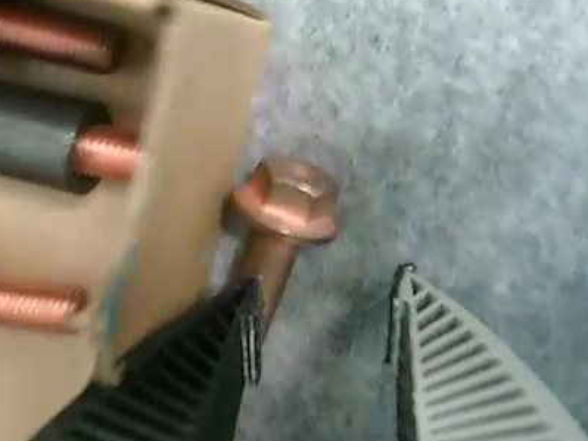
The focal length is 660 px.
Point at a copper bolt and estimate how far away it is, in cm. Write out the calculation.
Pixel: (288, 202)
Endpoints: (236, 279), (318, 169)
Size in the image = √((318 - 236)² + (279 - 169)²) = 137 px
True size ≈ 2.6 cm
Depth = focal length · true size / size in the image = 660 · 2.6 / 137 = 12.5 cm
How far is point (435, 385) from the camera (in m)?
0.091
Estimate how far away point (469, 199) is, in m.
0.125
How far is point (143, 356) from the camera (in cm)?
10.2
